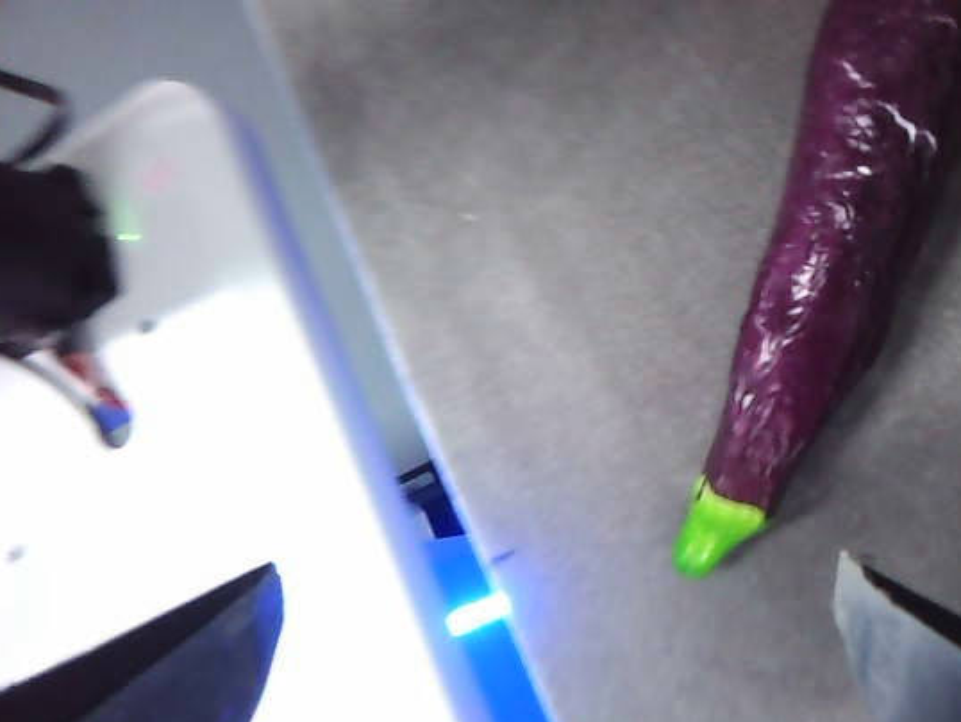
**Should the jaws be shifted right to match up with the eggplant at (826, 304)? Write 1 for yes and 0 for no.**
1

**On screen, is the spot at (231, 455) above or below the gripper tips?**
Above.

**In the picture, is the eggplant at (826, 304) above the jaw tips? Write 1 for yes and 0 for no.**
1.

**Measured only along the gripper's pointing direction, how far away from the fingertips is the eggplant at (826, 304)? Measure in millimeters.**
Roughly 91 mm.

